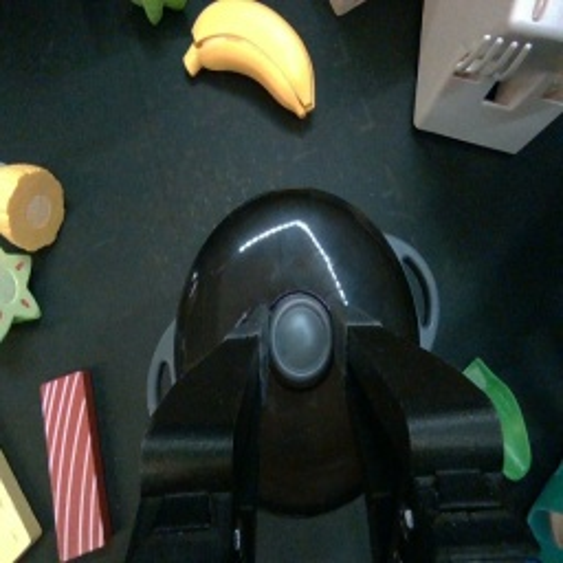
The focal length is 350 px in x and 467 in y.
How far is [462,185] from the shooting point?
23.3 cm

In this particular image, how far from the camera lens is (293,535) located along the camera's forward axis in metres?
0.192

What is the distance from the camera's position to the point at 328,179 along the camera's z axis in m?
0.233

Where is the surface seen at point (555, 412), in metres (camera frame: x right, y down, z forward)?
(0.165, 0.058, 0.205)

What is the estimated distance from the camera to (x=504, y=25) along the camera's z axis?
0.151 metres

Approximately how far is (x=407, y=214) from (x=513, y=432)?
114mm

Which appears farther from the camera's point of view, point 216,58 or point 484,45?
point 216,58

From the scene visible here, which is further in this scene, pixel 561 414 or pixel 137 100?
pixel 137 100

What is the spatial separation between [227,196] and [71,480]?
0.155 m

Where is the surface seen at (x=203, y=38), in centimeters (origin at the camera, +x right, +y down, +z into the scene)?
(-5.2, -12.2, 22.9)

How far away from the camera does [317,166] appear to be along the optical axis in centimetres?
23.5

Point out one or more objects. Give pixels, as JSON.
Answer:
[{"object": "round knob", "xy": [300, 335]}]

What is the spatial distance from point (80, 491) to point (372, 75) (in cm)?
27.3

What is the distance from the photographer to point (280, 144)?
23.8 centimetres

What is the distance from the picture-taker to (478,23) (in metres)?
0.167

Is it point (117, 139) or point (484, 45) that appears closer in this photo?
point (484, 45)

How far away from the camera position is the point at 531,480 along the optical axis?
0.199 metres

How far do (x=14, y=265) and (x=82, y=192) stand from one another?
0.052 m
